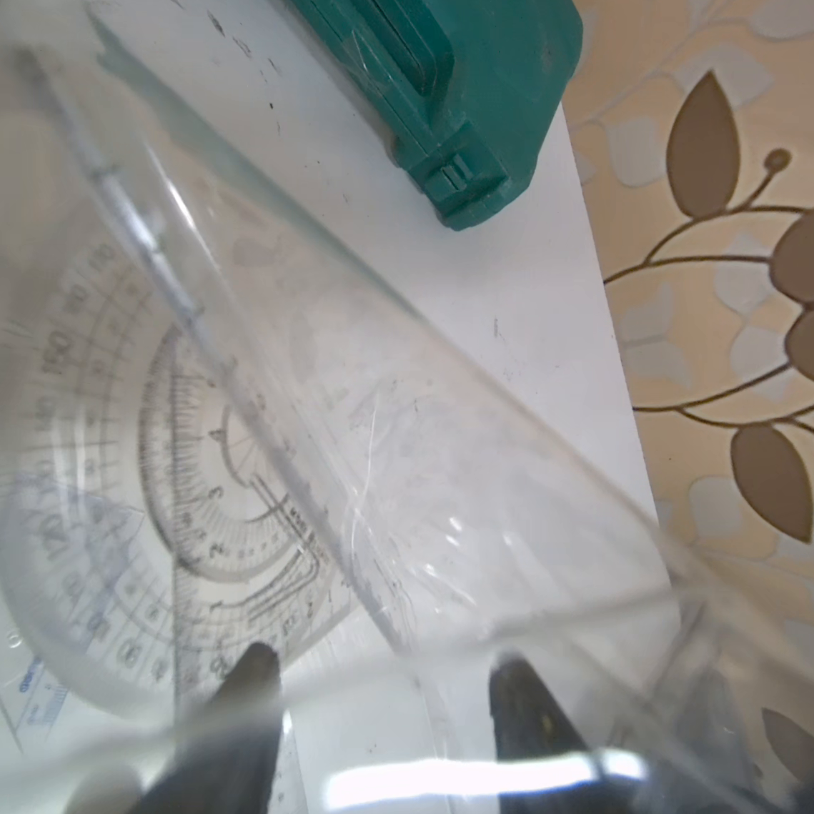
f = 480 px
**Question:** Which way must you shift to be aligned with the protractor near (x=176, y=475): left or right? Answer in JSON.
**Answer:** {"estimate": "left"}

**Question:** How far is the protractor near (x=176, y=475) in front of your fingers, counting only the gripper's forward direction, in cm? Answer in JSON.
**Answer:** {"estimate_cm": 10.1}

